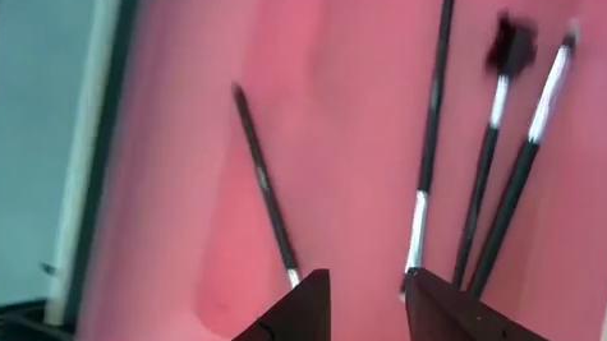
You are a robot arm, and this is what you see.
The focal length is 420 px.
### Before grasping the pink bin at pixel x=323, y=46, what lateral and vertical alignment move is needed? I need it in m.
left 0.017, up 0.066

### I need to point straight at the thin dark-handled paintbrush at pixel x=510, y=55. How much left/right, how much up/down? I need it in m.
right 0.070, up 0.061

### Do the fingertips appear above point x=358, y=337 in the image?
yes

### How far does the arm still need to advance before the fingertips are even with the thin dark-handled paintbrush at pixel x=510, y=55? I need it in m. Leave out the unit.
0.107

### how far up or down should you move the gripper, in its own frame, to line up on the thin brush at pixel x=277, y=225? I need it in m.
down 0.024

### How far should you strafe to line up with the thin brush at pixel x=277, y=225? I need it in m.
left 0.041

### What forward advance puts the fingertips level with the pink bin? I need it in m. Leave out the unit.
0.141

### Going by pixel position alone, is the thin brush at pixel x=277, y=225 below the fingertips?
no

